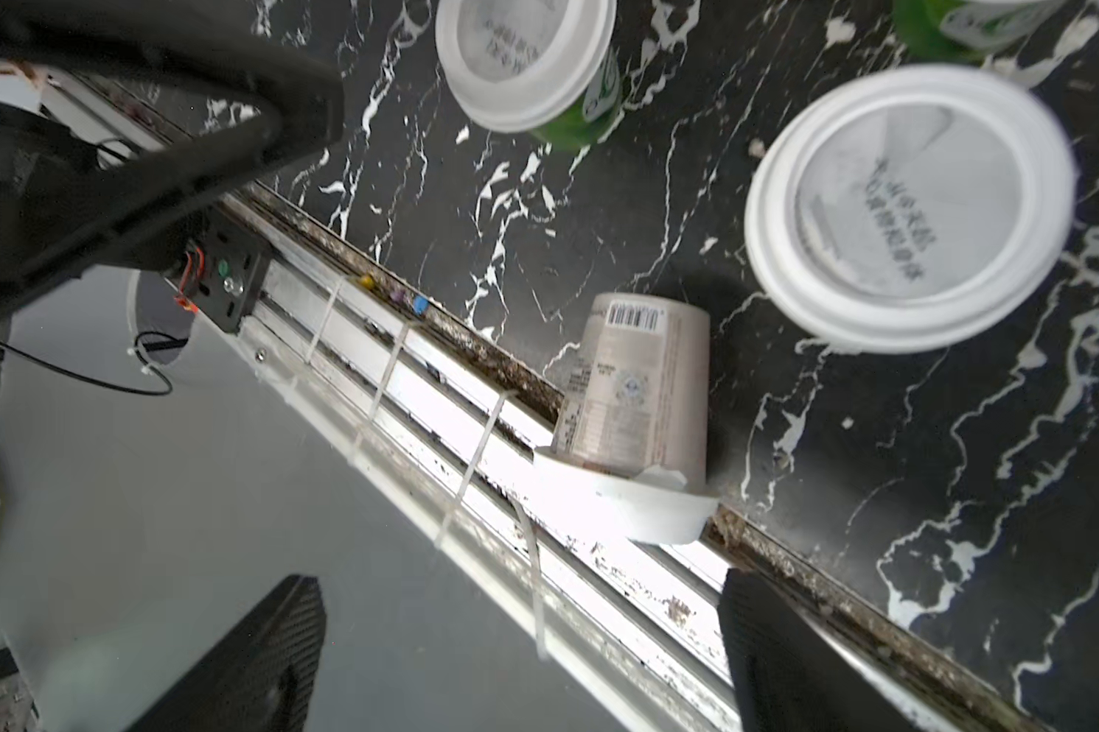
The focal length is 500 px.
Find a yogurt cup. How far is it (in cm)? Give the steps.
Pixel: (525, 18)
Edges: (435, 34), (613, 27)
Apparent span = √((613 - 435)² + (34 - 27)²) = 178 px
Actual span ≈ 7.1 cm
Distance from the camera = focal length × actual span / apparent span = 500 × 7.1 / 178 = 19.9 cm
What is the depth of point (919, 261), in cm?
13.1
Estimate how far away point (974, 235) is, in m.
0.12
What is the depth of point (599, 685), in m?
0.23
